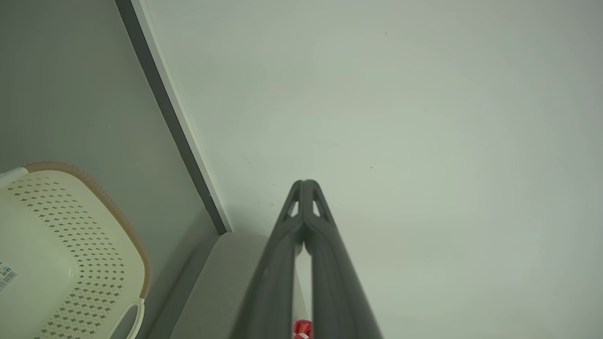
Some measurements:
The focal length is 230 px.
From the viewpoint of this photo, the basket at <61, 254> is 39 cm away.
The scene depth at pixel <255, 149> is 69 cm.
By my estimate, pixel <527, 180> is 65 cm from the camera.
The distance from pixel <435, 270> to the basket at <61, 254> is 111 cm.
The scene depth at pixel <244, 212> is 84 cm.
Looking through the camera, pixel <424, 74> is about 55 cm away.
